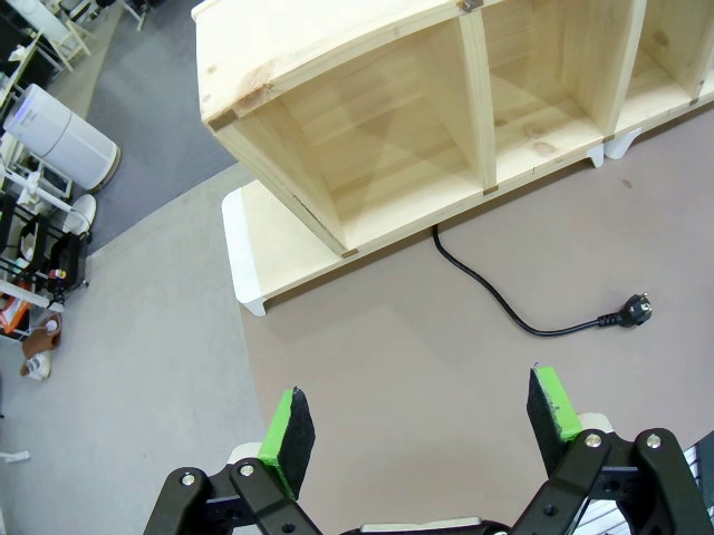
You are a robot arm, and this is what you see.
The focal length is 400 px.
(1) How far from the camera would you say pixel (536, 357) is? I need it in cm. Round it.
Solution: around 45 centimeters
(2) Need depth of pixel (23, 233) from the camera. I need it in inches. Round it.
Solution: around 68 inches
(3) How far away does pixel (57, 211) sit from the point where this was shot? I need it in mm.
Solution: around 2195 millimeters
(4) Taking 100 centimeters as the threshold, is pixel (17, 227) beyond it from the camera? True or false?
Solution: true
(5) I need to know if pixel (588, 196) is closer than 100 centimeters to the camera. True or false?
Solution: true
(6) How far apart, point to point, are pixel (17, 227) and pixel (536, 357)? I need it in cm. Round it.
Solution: around 270 centimeters
